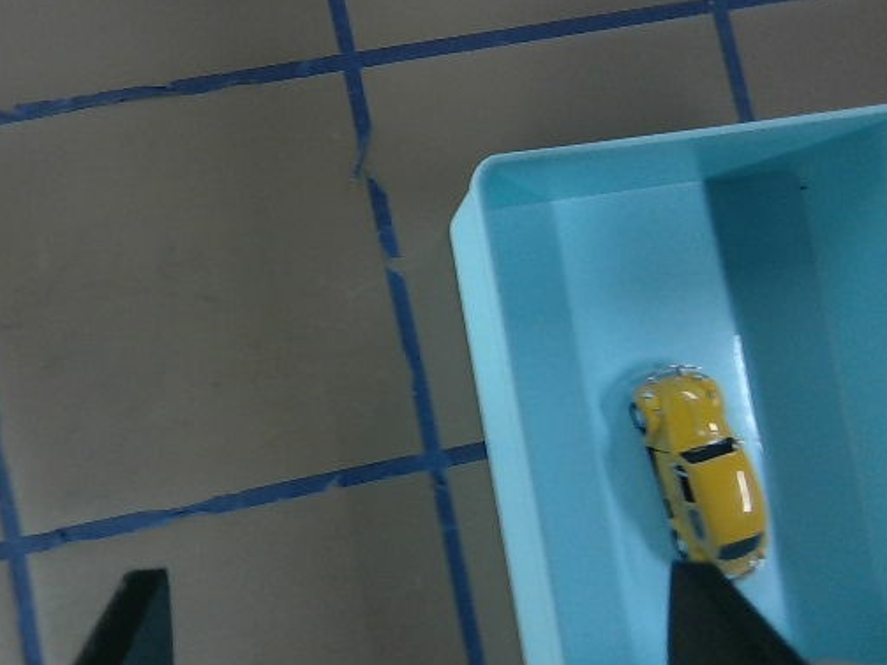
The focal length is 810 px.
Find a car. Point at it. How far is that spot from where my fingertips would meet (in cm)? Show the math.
Where the fingertips would meet: pixel (414, 590), depth ≈ 16.0 cm
Car: pixel (704, 466), depth ≈ 43.6 cm
Ahead = object depth - fingertip depth = 43.6 - 16.0 = 27.6 cm
Right of the fingertips ≈ 17.4 cm
Down from the fingertips ≈ 3.8 cm
Distance = √(ahead² + right² + down²) = √(27.6² + 17.4² + 3.8²) = 32.8 cm
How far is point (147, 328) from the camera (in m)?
0.458
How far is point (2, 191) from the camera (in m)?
0.457
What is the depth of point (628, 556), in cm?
46.9
